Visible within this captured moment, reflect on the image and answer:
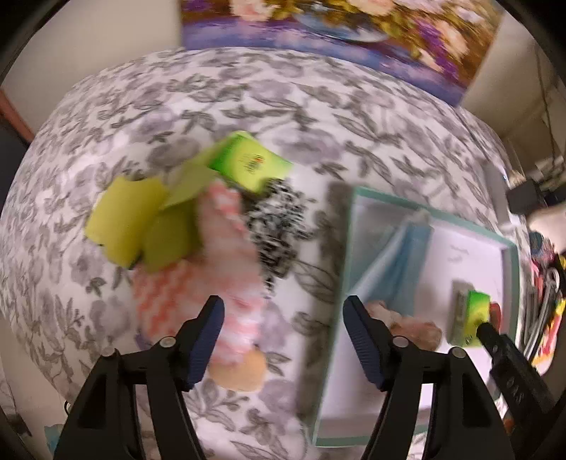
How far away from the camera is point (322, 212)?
0.203 m

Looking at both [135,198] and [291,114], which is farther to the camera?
[291,114]

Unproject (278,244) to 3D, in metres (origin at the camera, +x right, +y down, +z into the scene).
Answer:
(-0.002, 0.001, 0.150)

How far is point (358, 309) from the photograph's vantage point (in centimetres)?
9.6

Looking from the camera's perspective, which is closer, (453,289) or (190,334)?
(190,334)

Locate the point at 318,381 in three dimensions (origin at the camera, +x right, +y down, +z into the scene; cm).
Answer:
(3.3, 12.3, 16.3)

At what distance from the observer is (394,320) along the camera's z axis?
0.473ft

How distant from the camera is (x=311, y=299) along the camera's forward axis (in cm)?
18.3

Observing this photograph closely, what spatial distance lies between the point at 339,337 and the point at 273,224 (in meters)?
0.112

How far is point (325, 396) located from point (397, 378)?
0.138 m

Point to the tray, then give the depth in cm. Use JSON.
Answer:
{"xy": [348, 247], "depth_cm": 16.4}

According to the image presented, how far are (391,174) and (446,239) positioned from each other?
10.0 centimetres

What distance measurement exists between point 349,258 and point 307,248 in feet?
0.145

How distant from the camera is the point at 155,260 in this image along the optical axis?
0.133 m

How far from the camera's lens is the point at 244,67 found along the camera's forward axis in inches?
10.37

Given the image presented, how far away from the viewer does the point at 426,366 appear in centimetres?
6.1

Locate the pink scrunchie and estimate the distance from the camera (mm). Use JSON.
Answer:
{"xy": [406, 323], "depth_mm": 139}

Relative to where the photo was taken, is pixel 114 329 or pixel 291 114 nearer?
pixel 114 329

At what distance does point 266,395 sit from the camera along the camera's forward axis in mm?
158
